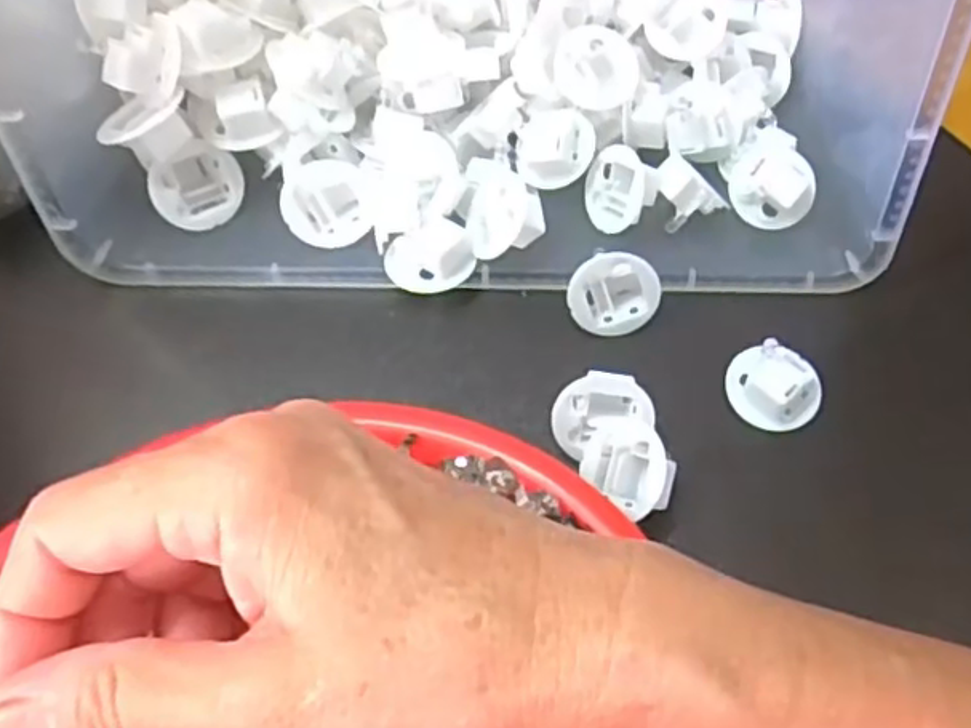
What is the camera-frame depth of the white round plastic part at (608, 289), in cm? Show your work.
Edge pixels: (565, 292), (662, 292)
Real span across the line of sight ≈ 3.5 cm
Apparent span = 662 - 565 = 97 px
Focal length ≈ 910 px
Distance from the camera = focal length * real span / apparent span = 910 * 3.5 / 97 = 32.8 cm
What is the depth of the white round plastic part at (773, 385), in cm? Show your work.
Edge pixels: (724, 385), (822, 385)
Real span across the line of sight ≈ 3.4 cm
Apparent span = 822 - 724 = 98 px
Distance from the camera = focal length * real span / apparent span = 910 * 3.4 / 98 = 31.6 cm
